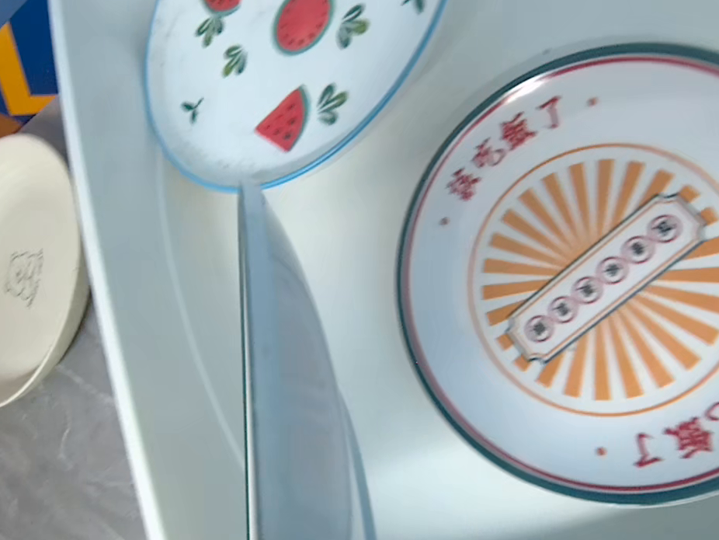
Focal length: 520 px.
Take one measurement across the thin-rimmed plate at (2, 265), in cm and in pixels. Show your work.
Real span ≈ 19.4 cm
Edge pixels: (3, 137), (3, 404)
Apparent span = 404 − 137 = 267 px
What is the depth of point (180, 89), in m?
0.322
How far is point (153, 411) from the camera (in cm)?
23.4
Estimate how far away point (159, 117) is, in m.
0.316
